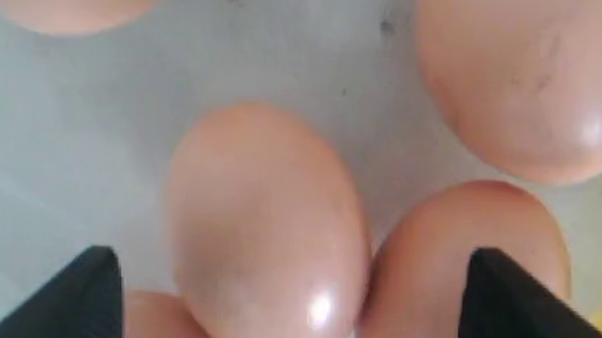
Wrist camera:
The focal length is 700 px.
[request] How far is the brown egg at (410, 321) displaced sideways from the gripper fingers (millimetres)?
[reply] 22mm right
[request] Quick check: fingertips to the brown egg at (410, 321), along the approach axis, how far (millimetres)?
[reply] 12mm
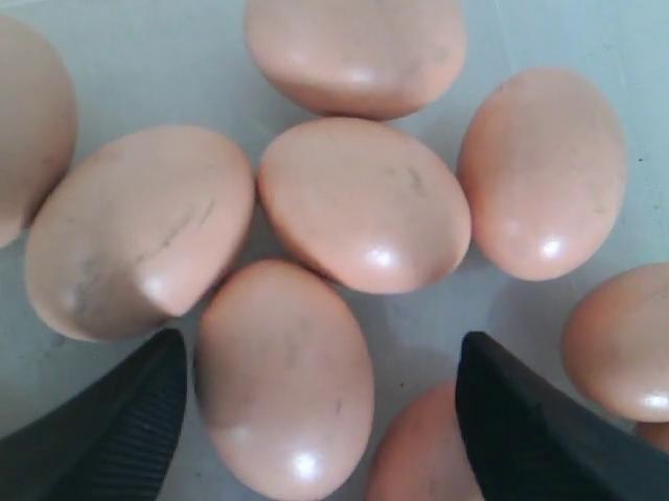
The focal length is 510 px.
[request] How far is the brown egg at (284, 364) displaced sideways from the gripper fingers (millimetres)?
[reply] 10mm left
